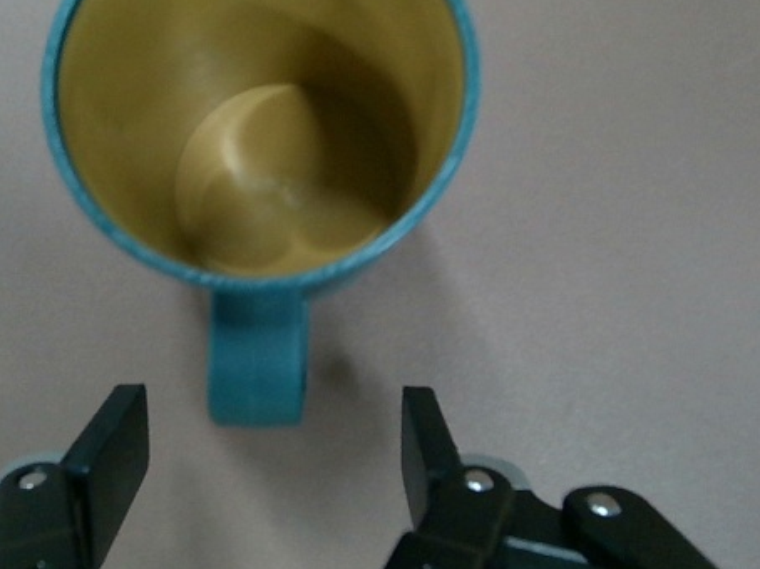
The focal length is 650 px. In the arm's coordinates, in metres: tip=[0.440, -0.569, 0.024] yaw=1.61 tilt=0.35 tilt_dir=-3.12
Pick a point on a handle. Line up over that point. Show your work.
Handle: pixel (258, 353)
Going straight down, the gripper lands at: (280, 427)
Offset right in the picture ≈ 0.002 m
Offset up in the picture ≈ 0.021 m
Picture right, in the arm's axes = (cos(yaw), sin(yaw)) = (cos(1.61), sin(1.61)) = (-0.039, 0.999)
Picture up, in the arm's axes = (-sin(yaw), cos(yaw)) = (-0.999, -0.039)
Move = offset right * picture right + offset up * picture up = 0.002 * (-0.039, 0.999) + 0.021 * (-0.999, -0.039) = (-0.021, 0.001) m
Target = tip + move = (0.440, -0.569) + (-0.021, 0.001) = (0.419, -0.568) m
Length of the move = sqrt((-0.021)^2 + 0.001^2) = 0.021 m
Lined up already (within 0.02 m)? 0.021 >= 0.02, so no
